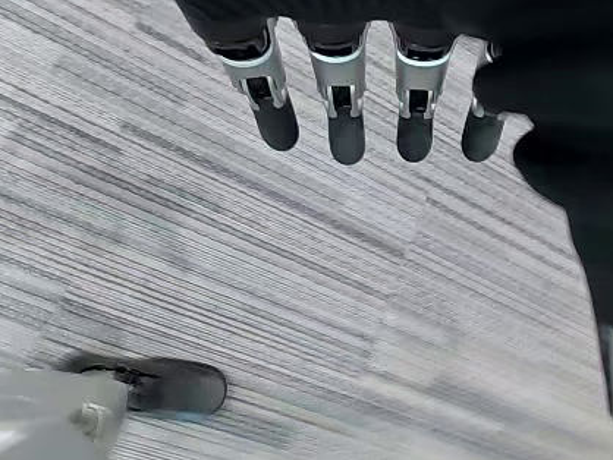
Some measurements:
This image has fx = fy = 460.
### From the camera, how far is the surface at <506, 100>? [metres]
0.060 metres.

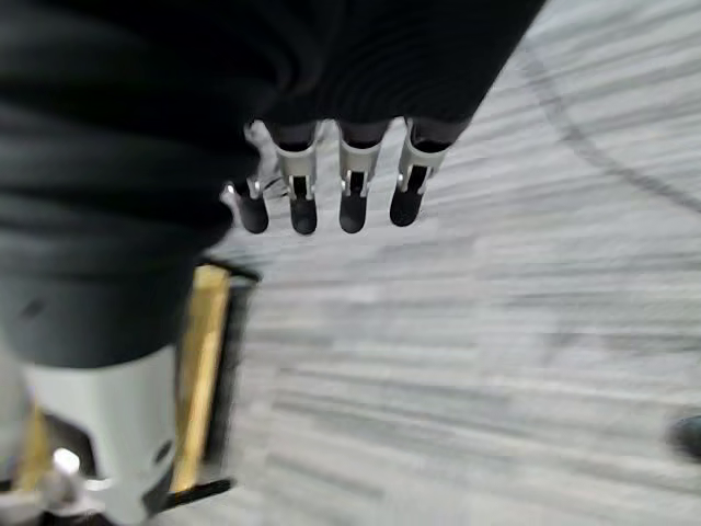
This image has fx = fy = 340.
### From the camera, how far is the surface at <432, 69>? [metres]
0.071 metres.

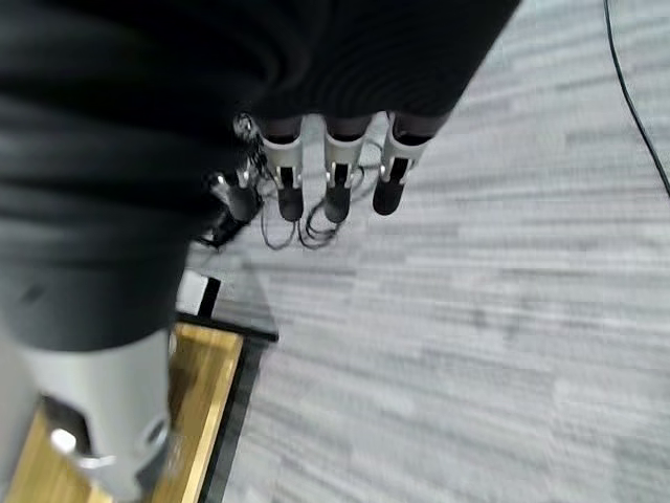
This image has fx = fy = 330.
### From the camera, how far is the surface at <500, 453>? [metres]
0.520 metres.

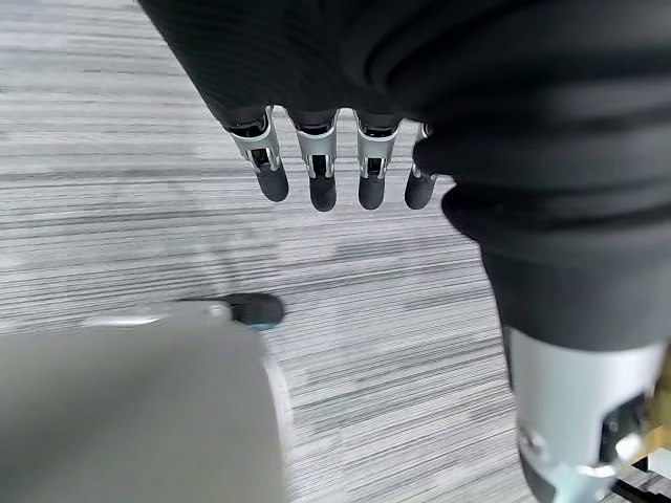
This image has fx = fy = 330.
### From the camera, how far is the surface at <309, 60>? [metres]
0.066 metres.

